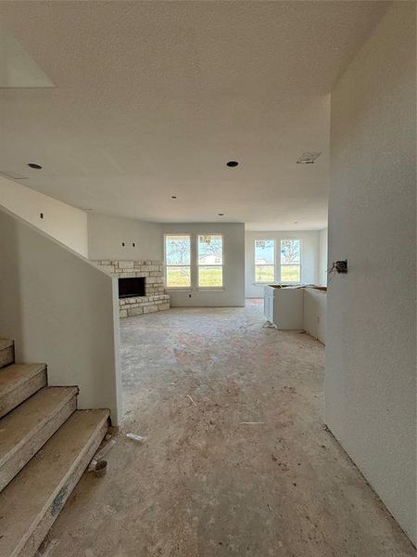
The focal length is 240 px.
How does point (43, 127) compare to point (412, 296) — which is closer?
point (412, 296)

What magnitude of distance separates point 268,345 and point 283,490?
8.32 ft

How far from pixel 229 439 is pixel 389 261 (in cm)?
158

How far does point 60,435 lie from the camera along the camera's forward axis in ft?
5.20

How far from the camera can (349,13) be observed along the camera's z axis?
1.22 metres

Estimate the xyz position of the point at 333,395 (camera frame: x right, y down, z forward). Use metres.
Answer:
(0.91, 0.85, 1.76)

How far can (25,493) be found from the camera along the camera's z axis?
118 cm

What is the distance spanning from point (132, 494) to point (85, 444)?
1.37ft

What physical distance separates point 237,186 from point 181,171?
111 centimetres

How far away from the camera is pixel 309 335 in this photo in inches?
174

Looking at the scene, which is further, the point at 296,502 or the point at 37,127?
the point at 37,127

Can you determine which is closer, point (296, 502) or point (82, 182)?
point (296, 502)

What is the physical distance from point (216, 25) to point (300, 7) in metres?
0.42

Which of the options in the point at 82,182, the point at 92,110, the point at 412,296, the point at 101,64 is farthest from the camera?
the point at 82,182

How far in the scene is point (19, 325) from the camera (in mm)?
1831

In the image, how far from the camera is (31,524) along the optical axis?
1.05m

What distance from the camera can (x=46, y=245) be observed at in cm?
182

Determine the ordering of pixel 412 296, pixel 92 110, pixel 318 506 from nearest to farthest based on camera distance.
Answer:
pixel 412 296
pixel 318 506
pixel 92 110

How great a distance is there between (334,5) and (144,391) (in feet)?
10.1

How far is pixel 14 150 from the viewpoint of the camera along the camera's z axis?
2.78 m

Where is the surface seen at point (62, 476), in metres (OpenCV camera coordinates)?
(-0.77, 1.04, 1.27)

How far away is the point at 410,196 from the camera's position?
1.07 meters

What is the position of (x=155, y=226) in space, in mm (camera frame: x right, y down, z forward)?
(-1646, -1589, 7480)
